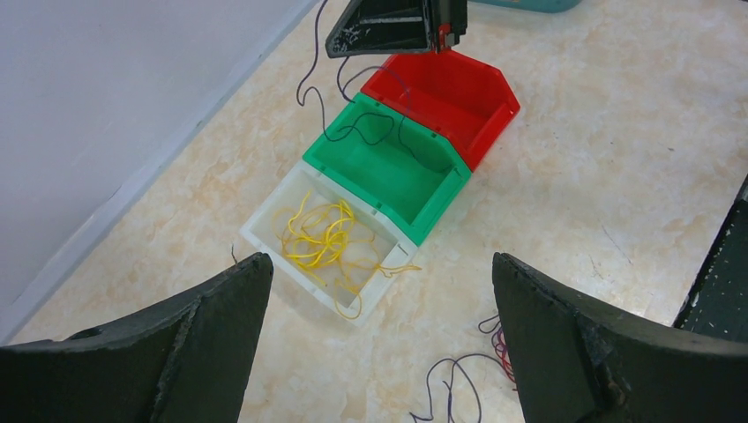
* **fingertips to the white plastic bin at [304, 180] along approach axis:** 269 mm
* **side shift to align with the white plastic bin:** left by 98 mm
